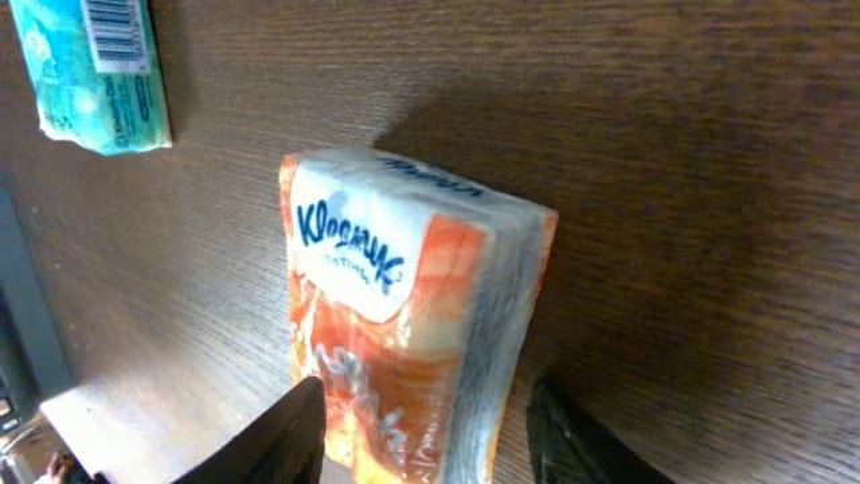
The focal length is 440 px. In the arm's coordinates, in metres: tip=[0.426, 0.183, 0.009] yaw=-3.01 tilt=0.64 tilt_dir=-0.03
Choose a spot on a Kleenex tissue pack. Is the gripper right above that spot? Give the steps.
Kleenex tissue pack: at (88, 41)
Spot straight below the gripper: (425, 400)
Gap right in the picture ≈ -0.132 m
Gap up in the picture ≈ 0.079 m
Picture right, in the arm's axes = (cos(yaw), sin(yaw)) = (cos(-3.01), sin(-3.01)) = (-0.991, -0.131)
Picture up, in the arm's axes = (-sin(yaw), cos(yaw)) = (0.131, -0.991)
Move = gap right × picture right + gap up × picture up = -0.132 × (-0.991, -0.131) + 0.079 × (0.131, -0.991) = (0.141, -0.061) m
Goal = tip + move = (0.426, 0.183) + (0.141, -0.061) = (0.567, 0.122) m
Distance to move = √(0.141² + (-0.061)²) = 0.154 m
Lined up (within 0.02 m)? 0.154 ≥ 0.02, so no
